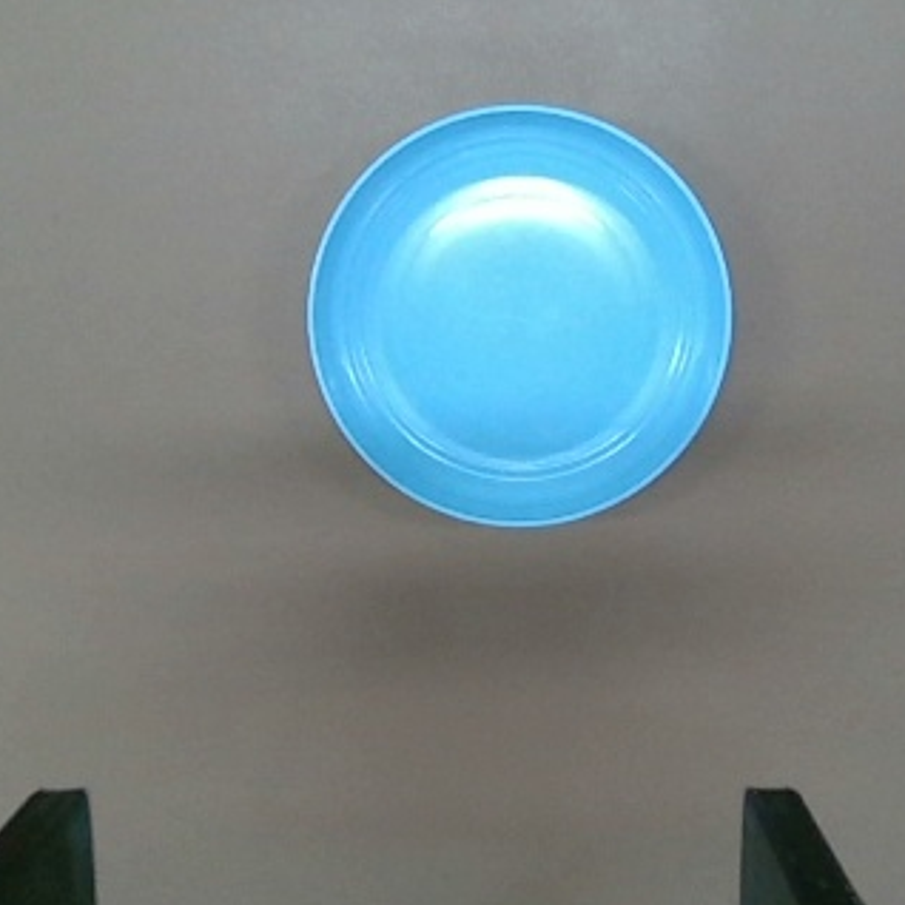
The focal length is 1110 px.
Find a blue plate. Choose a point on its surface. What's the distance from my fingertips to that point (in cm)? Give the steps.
Where the fingertips would meet: pixel (420, 813), depth ≈ 16.4 cm
Blue plate: pixel (522, 300), depth ≈ 53.3 cm
Forward = object depth - fingertip depth = 53.3 - 16.4 = 36.9 cm
Right of the fingertips ≈ 2.6 cm
Down from the fingertips ≈ -10.9 cm
Straight-line distance = sqrt(forward^2 + right^2 + down^2) = sqrt(36.9^2 + 2.6^2 + (-10.9)^2) = 38.6 cm
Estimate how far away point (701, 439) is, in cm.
54.5
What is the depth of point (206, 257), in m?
0.538
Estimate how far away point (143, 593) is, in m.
0.568
